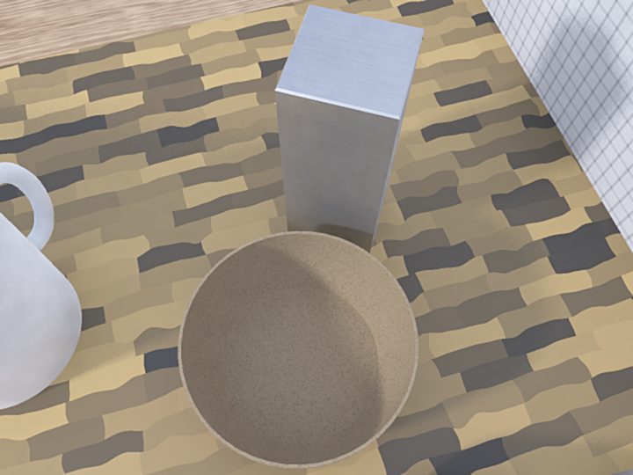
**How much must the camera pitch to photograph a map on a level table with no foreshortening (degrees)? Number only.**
25

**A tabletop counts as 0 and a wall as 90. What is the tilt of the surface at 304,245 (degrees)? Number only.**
85

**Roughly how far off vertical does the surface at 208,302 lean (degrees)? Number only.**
10

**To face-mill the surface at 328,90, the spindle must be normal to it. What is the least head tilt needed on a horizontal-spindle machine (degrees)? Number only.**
90

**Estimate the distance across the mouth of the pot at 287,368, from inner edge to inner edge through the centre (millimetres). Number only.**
110

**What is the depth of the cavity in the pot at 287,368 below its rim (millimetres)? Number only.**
45

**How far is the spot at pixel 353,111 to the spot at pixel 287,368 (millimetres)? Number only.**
153

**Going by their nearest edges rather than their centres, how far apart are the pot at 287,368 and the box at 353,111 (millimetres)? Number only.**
11

